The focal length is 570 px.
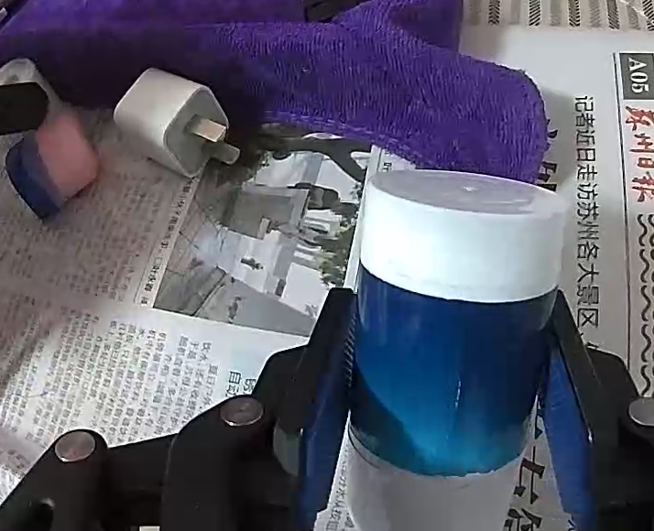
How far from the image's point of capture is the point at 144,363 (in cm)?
16.7

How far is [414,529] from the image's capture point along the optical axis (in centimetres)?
10.2

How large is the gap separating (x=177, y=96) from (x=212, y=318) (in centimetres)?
7.2

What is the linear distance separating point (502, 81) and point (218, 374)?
0.116 meters

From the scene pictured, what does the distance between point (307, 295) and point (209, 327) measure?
0.104 ft

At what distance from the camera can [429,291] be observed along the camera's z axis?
9.1 centimetres

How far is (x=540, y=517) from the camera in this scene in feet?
0.386

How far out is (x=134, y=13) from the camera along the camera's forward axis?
9.53 inches

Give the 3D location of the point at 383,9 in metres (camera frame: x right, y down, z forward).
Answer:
(0.015, -0.074, 0.150)

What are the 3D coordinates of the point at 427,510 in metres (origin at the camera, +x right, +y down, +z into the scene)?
(0.017, 0.047, 0.099)

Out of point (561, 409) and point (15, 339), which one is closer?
point (561, 409)

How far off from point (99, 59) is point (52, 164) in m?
0.043

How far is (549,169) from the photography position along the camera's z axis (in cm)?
15.8

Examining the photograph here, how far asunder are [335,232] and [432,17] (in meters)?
0.073

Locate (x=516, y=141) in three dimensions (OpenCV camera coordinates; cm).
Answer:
(5.1, -3.3, 14.3)

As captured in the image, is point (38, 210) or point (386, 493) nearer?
point (386, 493)

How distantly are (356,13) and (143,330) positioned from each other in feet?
0.386

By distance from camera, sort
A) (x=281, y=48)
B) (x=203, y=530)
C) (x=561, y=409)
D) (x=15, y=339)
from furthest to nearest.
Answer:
(x=15, y=339) > (x=281, y=48) > (x=561, y=409) > (x=203, y=530)

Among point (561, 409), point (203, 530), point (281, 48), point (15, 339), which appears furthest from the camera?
point (15, 339)

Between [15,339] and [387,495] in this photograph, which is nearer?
[387,495]

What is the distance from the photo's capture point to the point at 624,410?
77 mm

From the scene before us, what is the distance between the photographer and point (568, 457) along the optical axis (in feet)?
0.253

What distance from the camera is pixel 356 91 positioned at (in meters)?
0.162
